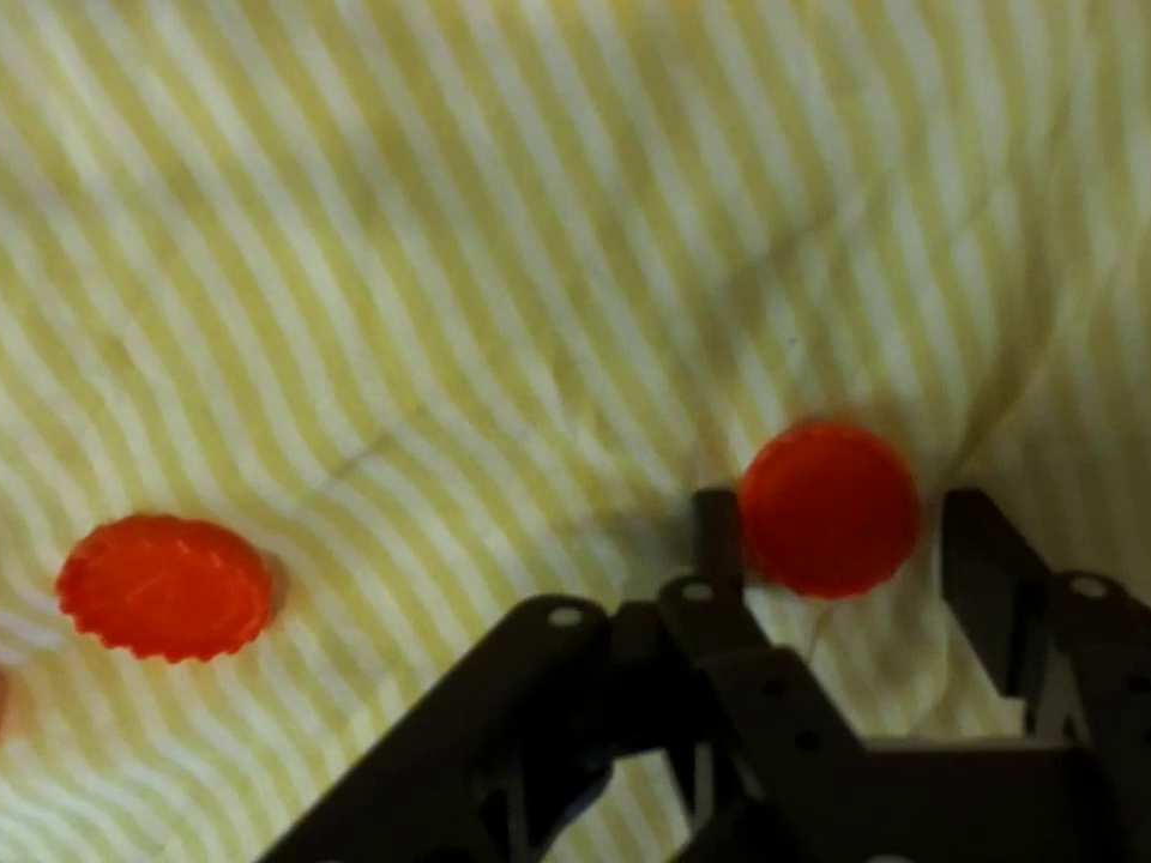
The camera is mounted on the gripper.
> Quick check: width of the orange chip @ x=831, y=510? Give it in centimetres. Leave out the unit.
3.2
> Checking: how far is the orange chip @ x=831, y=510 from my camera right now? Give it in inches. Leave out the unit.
5.9
